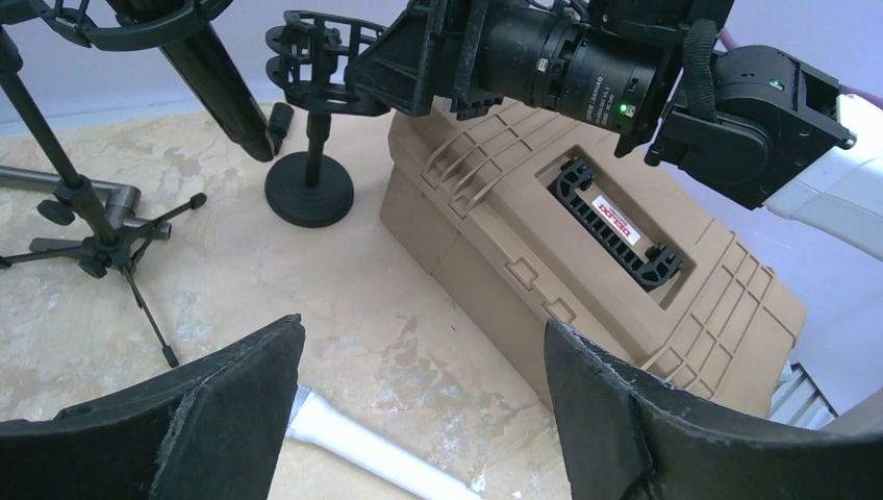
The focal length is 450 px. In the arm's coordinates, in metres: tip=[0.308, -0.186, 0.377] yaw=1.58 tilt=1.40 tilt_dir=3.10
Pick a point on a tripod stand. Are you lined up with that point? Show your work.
Tripod stand: pixel (102, 252)
Spot straight below the gripper: (324, 460)
Gap right in the image ~ -0.226 m
Gap up in the image ~ 0.153 m
Image right, in the arm's axes = (cos(yaw), sin(yaw)) = (cos(1.58), sin(1.58)) = (-0.009, 1.000)
Image up, in the arm's axes = (-sin(yaw), cos(yaw)) = (-1.000, -0.009)
Move = gap right * image right + gap up * image up = -0.226 * (-0.009, 1.000) + 0.153 * (-1.000, -0.009) = (-0.151, -0.227) m
New position = tip + move = (0.308, -0.186) + (-0.151, -0.227) = (0.157, -0.413) m
Distance to move = sqrt((-0.151)**2 + (-0.227)**2) = 0.273 m
Lined up (within 0.02 m)? 0.273 >= 0.02, so no
